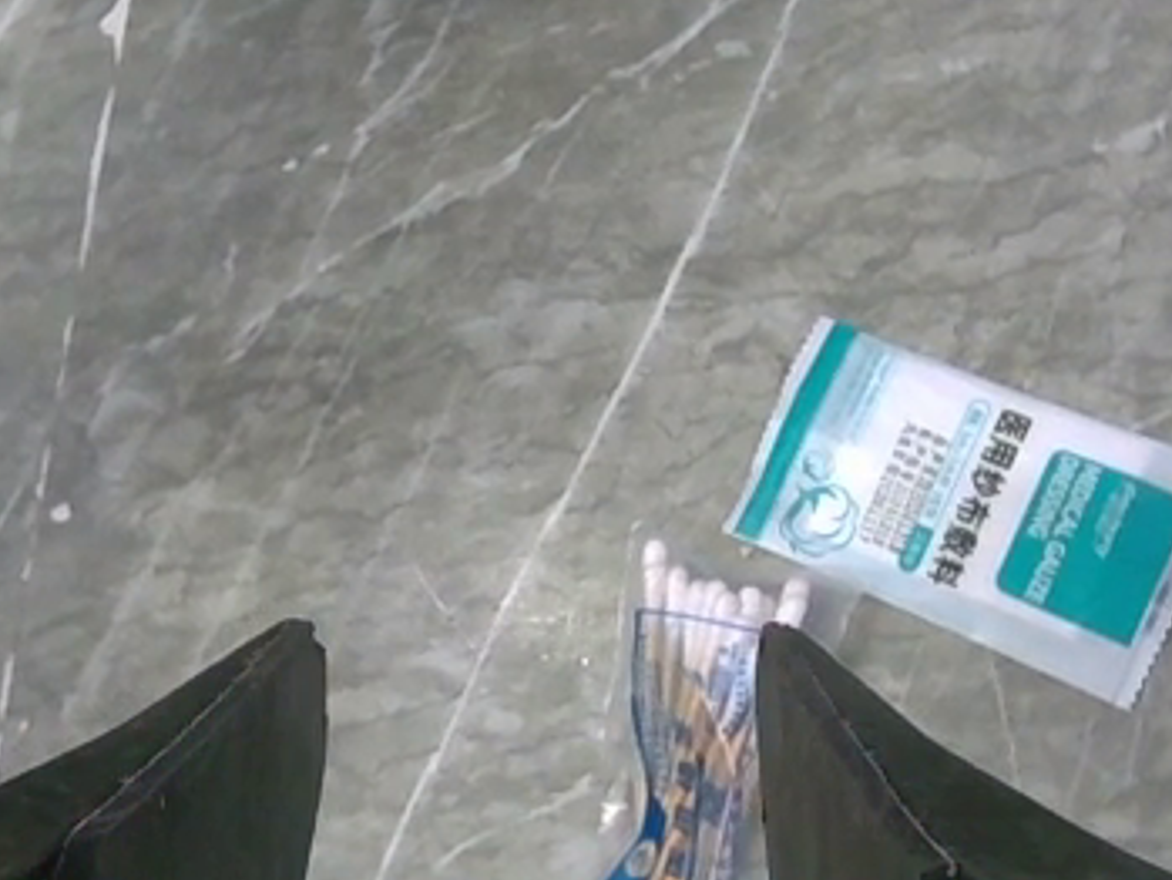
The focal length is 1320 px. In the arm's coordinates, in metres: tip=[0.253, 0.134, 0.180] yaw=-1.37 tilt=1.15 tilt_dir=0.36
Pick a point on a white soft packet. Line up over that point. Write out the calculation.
White soft packet: at (1046, 532)
Where the gripper would land: (807, 749)
Error right in the image: about 0.057 m
Error up in the image: about 0.048 m
Image right, in the arm's axes = (cos(yaw), sin(yaw)) = (cos(-1.37), sin(-1.37)) = (0.199, -0.980)
Image up, in the arm's axes = (-sin(yaw), cos(yaw)) = (0.980, 0.199)
Move = error right * image right + error up * image up = 0.057 * (0.199, -0.980) + 0.048 * (0.980, 0.199) = (0.058, -0.046) m
Target = tip + move = (0.253, 0.134) + (0.058, -0.046) = (0.311, 0.088) m
Length of the move = sqrt(0.058^2 + (-0.046)^2) = 0.074 m
Lined up before the move (within 0.02 m)? 0.074 >= 0.02, so no
